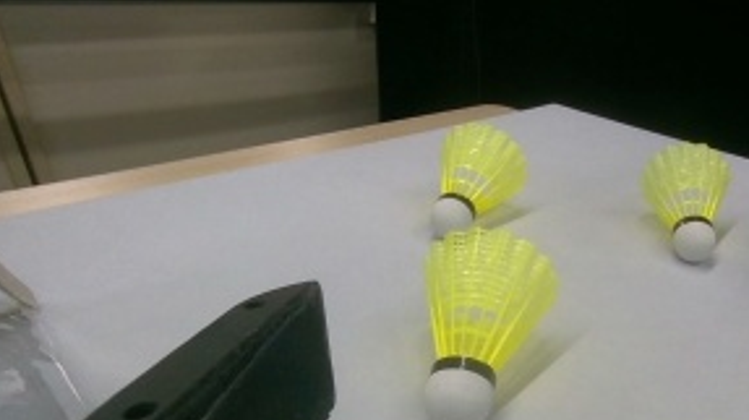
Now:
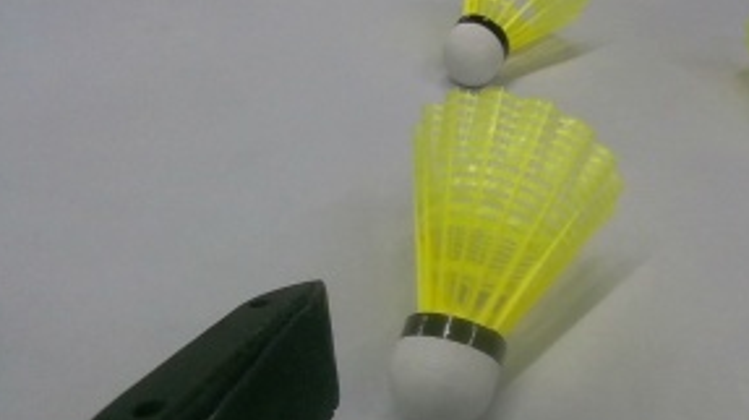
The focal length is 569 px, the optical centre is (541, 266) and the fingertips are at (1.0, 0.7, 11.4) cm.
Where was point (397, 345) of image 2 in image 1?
[428, 380]
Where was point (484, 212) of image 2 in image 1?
[475, 296]
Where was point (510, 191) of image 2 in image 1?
[490, 283]
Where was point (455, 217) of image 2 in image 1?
[458, 301]
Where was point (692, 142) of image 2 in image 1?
[610, 262]
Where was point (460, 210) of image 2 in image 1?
[461, 296]
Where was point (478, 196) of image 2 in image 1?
[471, 288]
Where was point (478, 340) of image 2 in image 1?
[480, 370]
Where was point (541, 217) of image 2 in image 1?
[510, 297]
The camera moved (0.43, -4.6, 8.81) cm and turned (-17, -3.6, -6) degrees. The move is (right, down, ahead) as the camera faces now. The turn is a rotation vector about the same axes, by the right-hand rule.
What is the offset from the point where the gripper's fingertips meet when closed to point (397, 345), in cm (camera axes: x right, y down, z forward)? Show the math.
In image 1: (428, 380)
Lens distortion: small
Without the rotation = (428, 380) rotated by (17, 3.6, 6) degrees = (464, 199)
Parallax in y = 199 − 345 = -146 px
Pixels from centre = 199 − 266 = -67 px
Depth = (focal length × move down − pixels from centre × move ahead) ÷ parallax = (569 × (-4.6) − (-67) × 8.81) ÷ (-146) = (-2617.4 − (-590.27)) ÷ (-146) = -2027.13 ÷ (-146) = 13.9 cm
Right of the camera = (x − centre x) × depth ÷ focal length = (397 − 541) × 13.9 ÷ 569 = -3.5 cm
Down from the camera = (y − centre y) × depth ÷ focal length = (345 − 266) × 13.9 ÷ 569 = 1.9 cm
From the fingertips = (right, down, depth) − fingertips = (-3.5, 1.9, 13.9) − (1.0, 0.7, 11.4) = (-4.5, 1.2, 2.5) cm
If I closed now, would that point be between the fingertips? no
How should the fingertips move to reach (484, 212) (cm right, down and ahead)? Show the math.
In image 1: (475, 296)
Lens distortion: small
Without the rotation = (475, 296) rotated by (17, 3.6, 6) degrees = (516, 119)
Parallax in y = 119 − 212 = -93 px
Pixels from centre = 119 − 266 = -147 px
Depth = (focal length × move down − pixels from centre × move ahead) ÷ parallax = (569 × (-4.6) − (-147) × 8.81) ÷ (-93) = (-2617.4 − (-1295.07)) ÷ (-93) = -1322.33 ÷ (-93) = 14.2 cm
Right of the camera = (x − centre x) × depth ÷ focal length = (484 − 541) × 14.2 ÷ 569 = -1.4 cm
Down from the camera = (y − centre y) × depth ÷ focal length = (212 − 266) × 14.2 ÷ 569 = -1.3 cm
From the fingertips = (right, down, depth) − fingertips = (-1.4, -1.3, 14.2) − (1.0, 0.7, 11.4) = (-2.4, -2.0, 2.8) cm
If I closed now, would that point be between the fingertips? no
